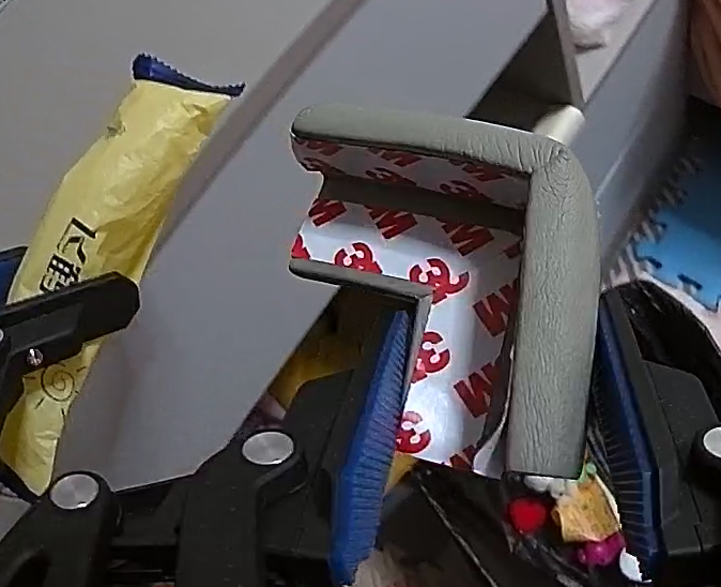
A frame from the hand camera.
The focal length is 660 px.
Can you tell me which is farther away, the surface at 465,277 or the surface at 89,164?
surface at 89,164
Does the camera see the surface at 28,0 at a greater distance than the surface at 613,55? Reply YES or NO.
NO
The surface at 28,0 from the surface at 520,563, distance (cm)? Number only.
78.8
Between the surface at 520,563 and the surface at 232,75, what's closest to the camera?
surface at 232,75
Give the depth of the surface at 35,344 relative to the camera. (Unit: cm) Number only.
15.8
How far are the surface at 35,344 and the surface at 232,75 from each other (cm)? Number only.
18.9
